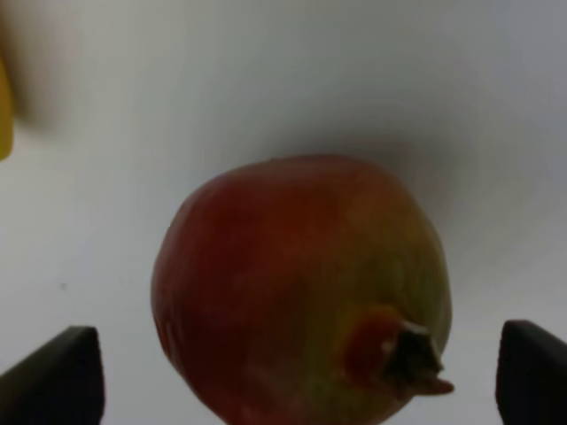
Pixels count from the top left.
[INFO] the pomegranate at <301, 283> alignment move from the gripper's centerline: left: 1 mm / up: 20 mm
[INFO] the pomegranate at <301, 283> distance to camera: 108 mm
